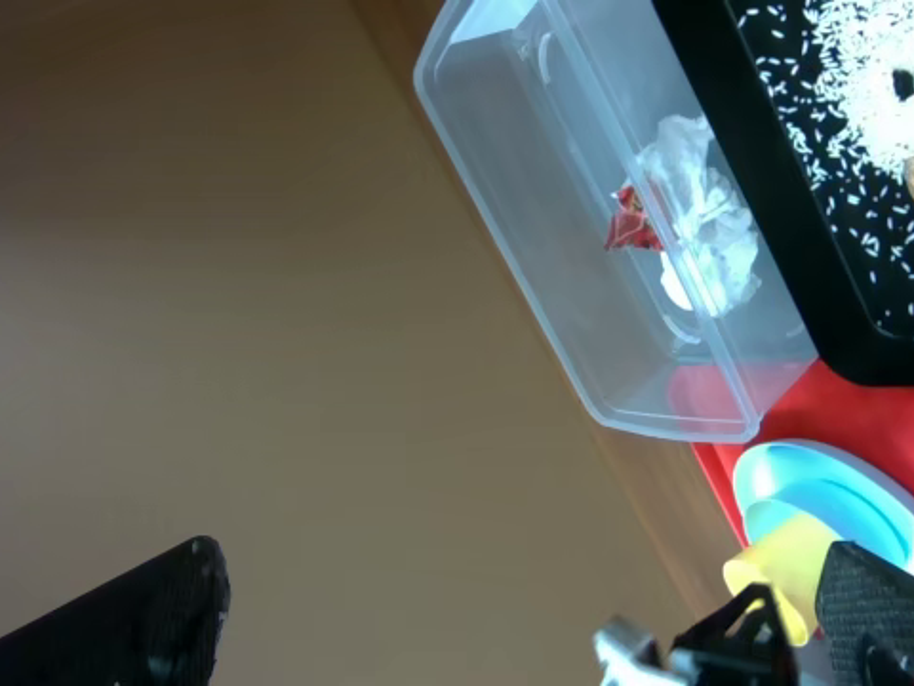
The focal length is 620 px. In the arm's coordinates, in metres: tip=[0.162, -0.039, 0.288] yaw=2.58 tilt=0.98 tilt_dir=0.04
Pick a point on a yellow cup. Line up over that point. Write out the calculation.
Yellow cup: pixel (779, 563)
Going straight down, the gripper lands: right of the image
Gap right in the image ≈ 0.029 m (measured parallel to the ground, though from here the point appears left of the landing spot)
Gap up in the image ≈ -0.352 m
Image right, in the arm's axes = (cos(yaw), sin(yaw)) = (cos(2.58), sin(2.58)) = (-0.846, 0.533)
Image up, in the arm's axes = (-sin(yaw), cos(yaw)) = (-0.533, -0.846)
Move = gap right * image right + gap up * image up = 0.029 * (-0.846, 0.533) + (-0.352) * (-0.533, -0.846) = (0.163, 0.313) m
Target = tip + move = (0.162, -0.039) + (0.163, 0.313) = (0.325, 0.274) m
Length of the move = sqrt(0.163^2 + 0.313^2) = 0.353 m
Lined up to begin with (within 0.02 m)? 0.353 >= 0.02, so no
